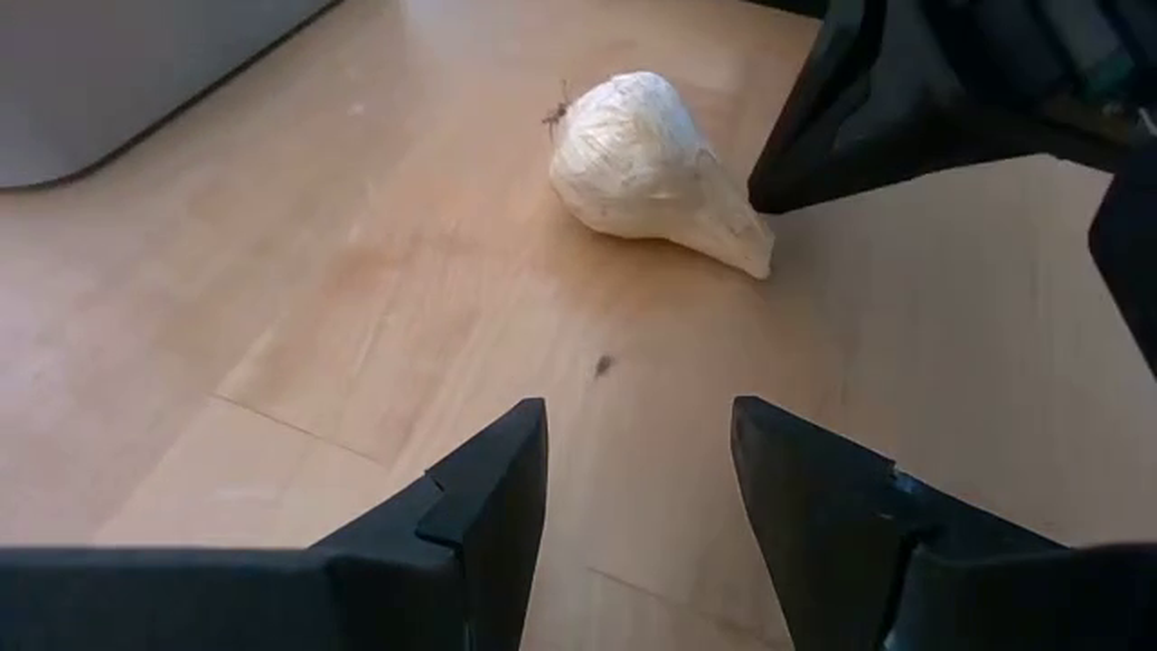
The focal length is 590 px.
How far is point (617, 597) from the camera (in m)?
0.12
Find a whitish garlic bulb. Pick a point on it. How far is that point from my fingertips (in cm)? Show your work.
Where the fingertips would meet: at (637, 433), depth: about 11.0 cm
Whitish garlic bulb: at (644, 187), depth: about 14.3 cm
Ahead = object depth - fingertip depth = 14.3 - 11.0 = 3.3 cm
Right of the fingertips: about 0.5 cm
Down from the fingertips: about -5.4 cm
Distance = sqrt(ahead^2 + right^2 + down^2) = sqrt(3.3^2 + 0.5^2 + (-5.4)^2) = 6.3 cm
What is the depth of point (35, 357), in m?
0.14
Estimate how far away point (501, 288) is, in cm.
15.9
